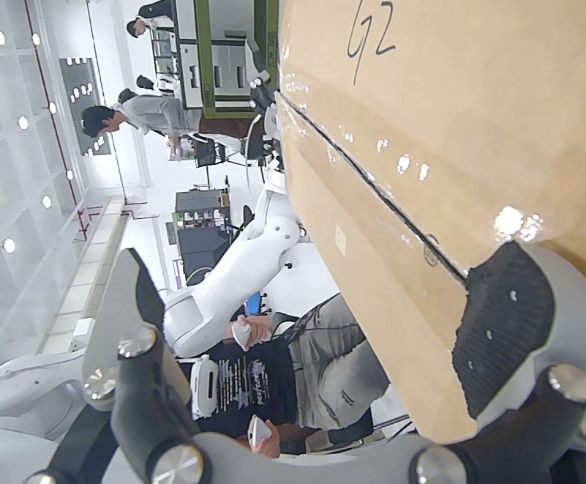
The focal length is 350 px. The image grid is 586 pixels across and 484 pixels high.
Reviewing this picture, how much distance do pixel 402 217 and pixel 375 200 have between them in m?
0.029

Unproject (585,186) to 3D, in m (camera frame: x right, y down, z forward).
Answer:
(0.071, -0.013, 0.075)

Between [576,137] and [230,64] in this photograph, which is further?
[230,64]

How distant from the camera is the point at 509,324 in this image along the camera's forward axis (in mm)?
75

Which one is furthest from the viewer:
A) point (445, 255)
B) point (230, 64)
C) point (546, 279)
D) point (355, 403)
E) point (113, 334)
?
point (230, 64)

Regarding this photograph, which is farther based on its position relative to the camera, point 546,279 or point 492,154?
point 492,154

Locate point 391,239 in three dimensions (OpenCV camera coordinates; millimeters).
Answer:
(51, -2, 177)

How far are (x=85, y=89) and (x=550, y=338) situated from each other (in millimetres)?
7322

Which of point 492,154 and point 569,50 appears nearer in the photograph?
point 569,50

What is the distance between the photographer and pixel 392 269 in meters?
0.184

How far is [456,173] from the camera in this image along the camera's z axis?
0.118 metres

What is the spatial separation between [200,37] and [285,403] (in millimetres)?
1598

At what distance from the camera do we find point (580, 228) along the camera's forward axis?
0.077 meters

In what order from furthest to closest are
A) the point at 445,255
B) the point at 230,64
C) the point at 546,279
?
the point at 230,64
the point at 445,255
the point at 546,279

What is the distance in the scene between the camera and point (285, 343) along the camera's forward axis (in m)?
1.233

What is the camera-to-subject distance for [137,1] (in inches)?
209.08

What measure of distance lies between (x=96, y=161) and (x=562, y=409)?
7059 millimetres

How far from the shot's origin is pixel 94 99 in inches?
235.72

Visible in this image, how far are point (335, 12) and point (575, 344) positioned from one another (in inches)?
8.55

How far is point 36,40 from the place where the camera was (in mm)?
5749

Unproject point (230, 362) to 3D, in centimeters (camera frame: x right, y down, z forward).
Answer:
(-21.2, 40.7, 122.0)

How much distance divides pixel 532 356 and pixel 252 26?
196.6 centimetres

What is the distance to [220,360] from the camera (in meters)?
1.252
